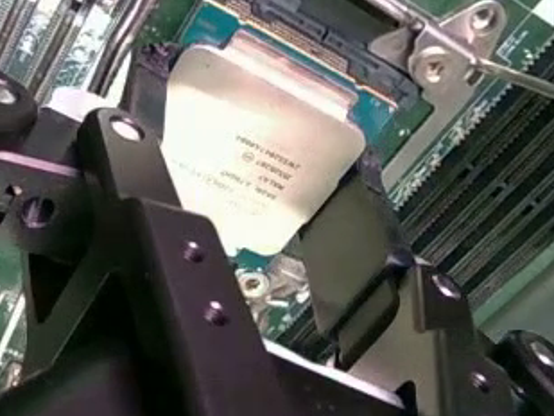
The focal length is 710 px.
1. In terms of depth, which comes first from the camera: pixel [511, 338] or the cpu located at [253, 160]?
Pixel [511, 338].
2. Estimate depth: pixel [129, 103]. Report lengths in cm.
12.3 cm.
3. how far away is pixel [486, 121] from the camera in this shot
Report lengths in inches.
6.6 in.
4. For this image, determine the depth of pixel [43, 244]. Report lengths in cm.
10.5 cm.
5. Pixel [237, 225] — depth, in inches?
6.1 in.
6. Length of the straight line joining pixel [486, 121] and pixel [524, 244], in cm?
3.9 cm.
